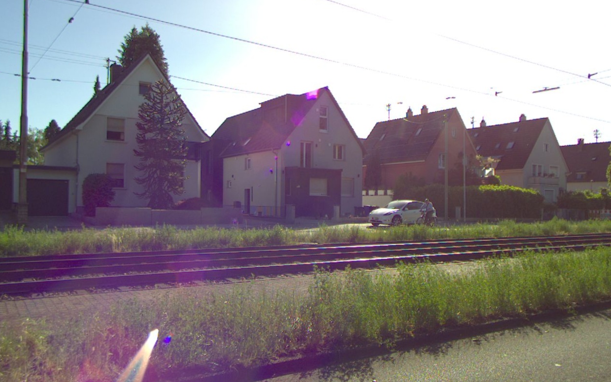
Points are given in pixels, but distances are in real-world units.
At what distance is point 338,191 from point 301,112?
7035 mm

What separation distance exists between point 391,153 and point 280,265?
39.2m

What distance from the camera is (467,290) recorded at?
654cm

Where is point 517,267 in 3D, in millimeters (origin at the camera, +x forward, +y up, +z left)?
(8636, -1252, -3584)

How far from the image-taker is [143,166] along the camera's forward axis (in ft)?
87.1

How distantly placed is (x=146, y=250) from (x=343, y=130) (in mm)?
29010

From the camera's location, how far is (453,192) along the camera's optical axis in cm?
3943

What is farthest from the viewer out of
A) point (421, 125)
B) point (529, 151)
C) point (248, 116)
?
point (529, 151)

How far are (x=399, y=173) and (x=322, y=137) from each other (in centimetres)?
937

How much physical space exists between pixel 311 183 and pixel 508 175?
98.6 ft

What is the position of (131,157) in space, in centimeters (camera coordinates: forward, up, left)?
(2940, 202, 1107)

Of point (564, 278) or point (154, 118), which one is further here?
point (154, 118)

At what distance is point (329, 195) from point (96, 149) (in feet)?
56.9

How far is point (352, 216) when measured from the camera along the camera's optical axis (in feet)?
107

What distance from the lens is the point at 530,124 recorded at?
5871cm

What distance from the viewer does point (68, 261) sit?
36.7 ft

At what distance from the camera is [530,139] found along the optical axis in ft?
187

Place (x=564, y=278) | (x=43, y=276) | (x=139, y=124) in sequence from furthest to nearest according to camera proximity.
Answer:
(x=139, y=124)
(x=43, y=276)
(x=564, y=278)

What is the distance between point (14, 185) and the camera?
83.0 feet

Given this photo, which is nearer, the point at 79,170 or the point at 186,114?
the point at 79,170

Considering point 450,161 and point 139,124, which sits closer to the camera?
point 139,124

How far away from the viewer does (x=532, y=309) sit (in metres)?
6.65

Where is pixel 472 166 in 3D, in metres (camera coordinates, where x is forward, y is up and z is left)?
(47.67, 2.22, -15.69)
